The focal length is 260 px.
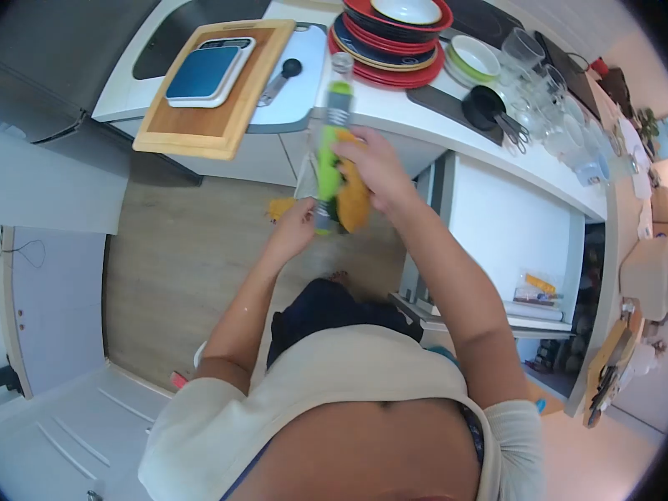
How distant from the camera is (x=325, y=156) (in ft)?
1.047

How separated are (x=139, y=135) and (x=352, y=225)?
1.565 feet

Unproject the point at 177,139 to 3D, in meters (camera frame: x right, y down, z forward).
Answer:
(-0.287, -0.210, 0.379)

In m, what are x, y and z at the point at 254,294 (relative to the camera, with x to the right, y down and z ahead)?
(-0.115, 0.064, 0.358)

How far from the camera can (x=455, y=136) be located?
16.87 inches

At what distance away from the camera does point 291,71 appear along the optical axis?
0.394 m

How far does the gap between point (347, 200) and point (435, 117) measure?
28.3 centimetres

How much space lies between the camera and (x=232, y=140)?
0.384 metres

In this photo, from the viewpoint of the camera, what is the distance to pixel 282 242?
36.9 cm

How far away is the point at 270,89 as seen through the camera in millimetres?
400

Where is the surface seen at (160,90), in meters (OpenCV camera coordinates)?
(-0.376, -0.361, 0.388)

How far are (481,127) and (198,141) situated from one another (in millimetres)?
554

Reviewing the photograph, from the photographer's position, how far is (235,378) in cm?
33.2

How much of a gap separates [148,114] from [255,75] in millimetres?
253

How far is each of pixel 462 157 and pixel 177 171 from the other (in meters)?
1.292

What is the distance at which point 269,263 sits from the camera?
36.4 centimetres

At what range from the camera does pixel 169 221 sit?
1.151 metres

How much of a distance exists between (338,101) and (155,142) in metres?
0.366
